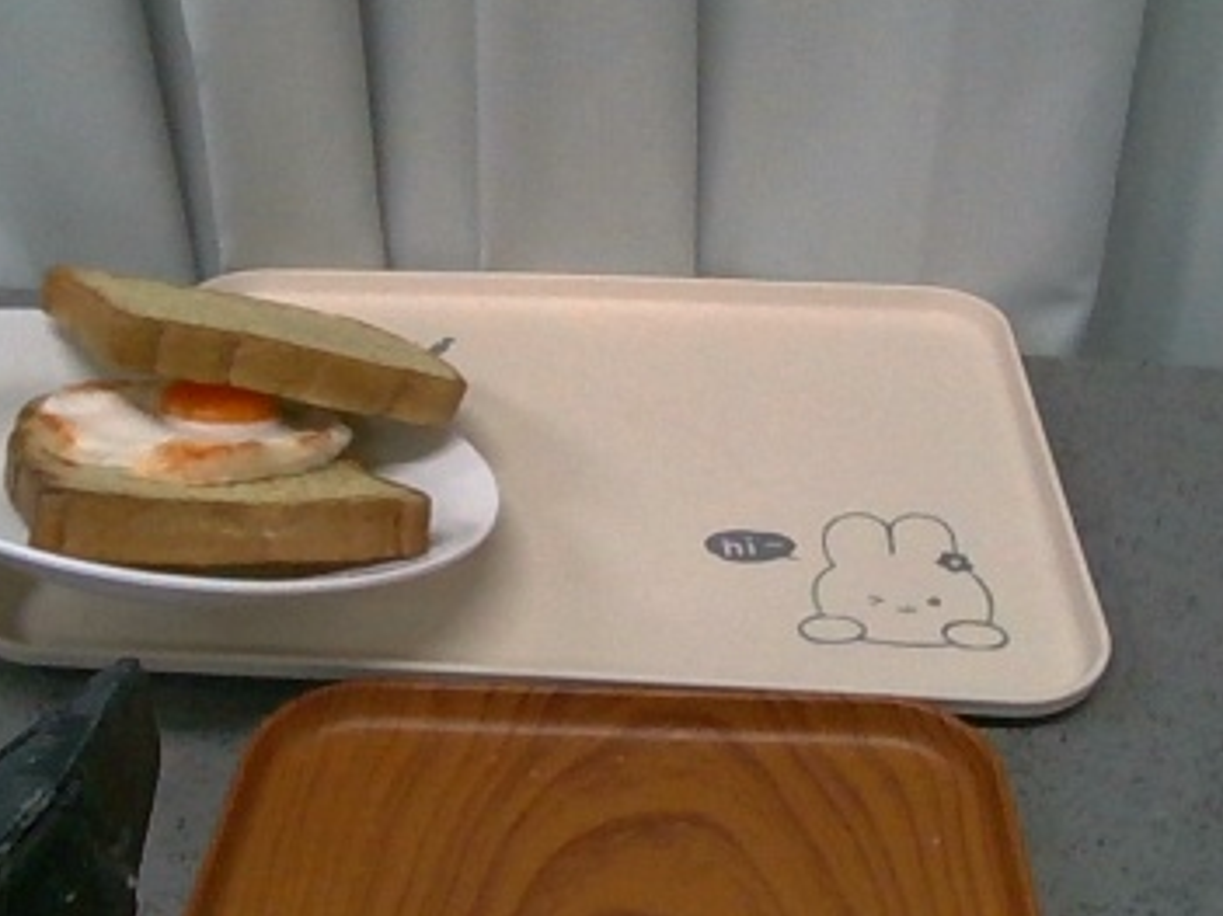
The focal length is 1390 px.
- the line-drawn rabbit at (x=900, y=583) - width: 5.8 cm
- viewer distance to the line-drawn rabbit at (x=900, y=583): 48.5 cm
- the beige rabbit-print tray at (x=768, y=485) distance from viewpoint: 53.4 cm
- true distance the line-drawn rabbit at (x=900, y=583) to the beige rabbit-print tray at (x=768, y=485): 7.0 cm
